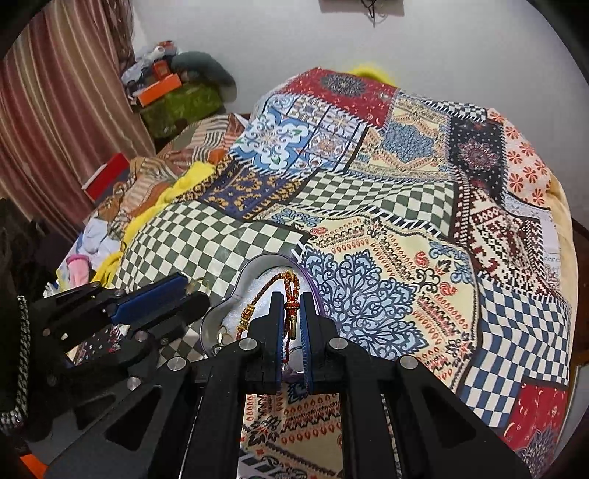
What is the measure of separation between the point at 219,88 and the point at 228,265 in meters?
1.62

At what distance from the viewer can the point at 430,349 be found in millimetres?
123

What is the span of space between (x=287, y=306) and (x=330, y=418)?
0.08m

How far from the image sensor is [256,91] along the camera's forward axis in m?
1.25

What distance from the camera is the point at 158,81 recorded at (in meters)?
0.92

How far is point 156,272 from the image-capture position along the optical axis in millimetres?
226

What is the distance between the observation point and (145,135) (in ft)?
4.30

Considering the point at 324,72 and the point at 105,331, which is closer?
the point at 105,331

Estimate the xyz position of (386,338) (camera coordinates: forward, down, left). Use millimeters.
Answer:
(147, 70, -74)

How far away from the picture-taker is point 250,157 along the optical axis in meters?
0.36

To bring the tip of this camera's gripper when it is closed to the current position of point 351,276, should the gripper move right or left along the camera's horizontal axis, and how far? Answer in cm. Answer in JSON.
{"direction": "right", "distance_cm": 5.3}

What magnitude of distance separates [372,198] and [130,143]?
1.75m

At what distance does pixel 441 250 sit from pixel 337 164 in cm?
22.3

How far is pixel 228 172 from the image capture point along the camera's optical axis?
0.34m

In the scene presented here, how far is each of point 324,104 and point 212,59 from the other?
46.69 inches

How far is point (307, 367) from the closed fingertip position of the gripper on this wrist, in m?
0.06

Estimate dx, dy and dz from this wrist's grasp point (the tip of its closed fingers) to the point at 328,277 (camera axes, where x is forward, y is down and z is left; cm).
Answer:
(5.9, -0.8, -3.4)

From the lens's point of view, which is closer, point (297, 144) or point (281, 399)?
point (281, 399)

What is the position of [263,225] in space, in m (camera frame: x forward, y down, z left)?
(0.232, -0.019, 0.024)

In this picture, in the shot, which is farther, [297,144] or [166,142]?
[166,142]

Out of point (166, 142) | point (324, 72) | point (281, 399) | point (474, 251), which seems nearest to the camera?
point (281, 399)

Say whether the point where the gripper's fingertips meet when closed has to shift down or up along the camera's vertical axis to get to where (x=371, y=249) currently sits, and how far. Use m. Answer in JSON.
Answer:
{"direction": "up", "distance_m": 0.031}

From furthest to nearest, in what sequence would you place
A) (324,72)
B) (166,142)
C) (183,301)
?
(166,142), (324,72), (183,301)

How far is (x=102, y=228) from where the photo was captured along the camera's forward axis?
1.892 feet

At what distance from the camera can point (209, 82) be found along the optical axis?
3.893 ft

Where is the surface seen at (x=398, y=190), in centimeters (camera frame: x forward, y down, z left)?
(24.9, -6.5, -13.7)

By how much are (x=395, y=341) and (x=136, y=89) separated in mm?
1838
